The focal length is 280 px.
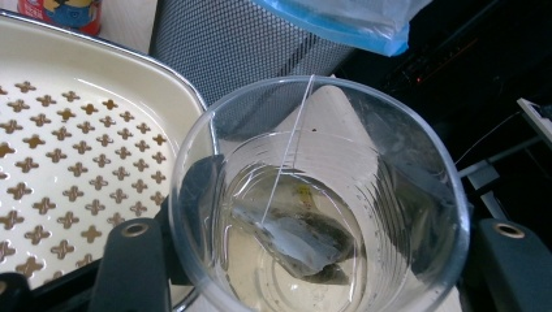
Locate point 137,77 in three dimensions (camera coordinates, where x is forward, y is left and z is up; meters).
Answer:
(0.162, 0.079, 0.045)

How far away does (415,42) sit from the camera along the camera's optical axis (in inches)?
65.44

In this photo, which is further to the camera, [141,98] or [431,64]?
[431,64]

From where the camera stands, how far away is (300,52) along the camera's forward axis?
22.9 cm

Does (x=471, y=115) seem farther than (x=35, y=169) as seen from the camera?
Yes

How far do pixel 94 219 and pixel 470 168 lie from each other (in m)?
2.05

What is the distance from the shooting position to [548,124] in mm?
1196

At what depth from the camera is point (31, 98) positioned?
0.461ft

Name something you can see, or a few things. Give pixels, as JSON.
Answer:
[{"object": "clear plastic cup", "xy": [319, 200]}, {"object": "wet tea bag", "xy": [296, 237]}]

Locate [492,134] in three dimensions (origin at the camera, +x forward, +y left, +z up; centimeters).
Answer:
(175.4, -135.8, 13.3)

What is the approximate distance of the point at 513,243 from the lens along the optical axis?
0.06 metres

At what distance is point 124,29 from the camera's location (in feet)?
1.10

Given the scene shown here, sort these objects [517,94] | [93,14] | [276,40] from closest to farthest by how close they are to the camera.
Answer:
[276,40], [93,14], [517,94]

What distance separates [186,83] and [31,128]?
78 millimetres

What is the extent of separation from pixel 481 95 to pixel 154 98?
1767 millimetres

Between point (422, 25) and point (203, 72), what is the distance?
1.74m

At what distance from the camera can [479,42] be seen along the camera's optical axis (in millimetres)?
1727

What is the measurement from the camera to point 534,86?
140.8 cm
